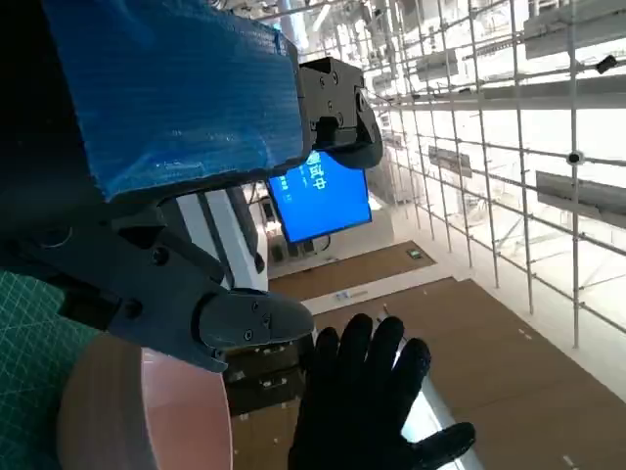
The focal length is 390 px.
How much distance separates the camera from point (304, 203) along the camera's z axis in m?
1.47

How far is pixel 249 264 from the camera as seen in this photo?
51.05 inches

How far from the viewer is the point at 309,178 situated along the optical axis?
56.18 inches

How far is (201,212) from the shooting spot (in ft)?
3.78

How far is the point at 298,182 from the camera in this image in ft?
4.68

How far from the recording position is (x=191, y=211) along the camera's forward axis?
113.4 cm
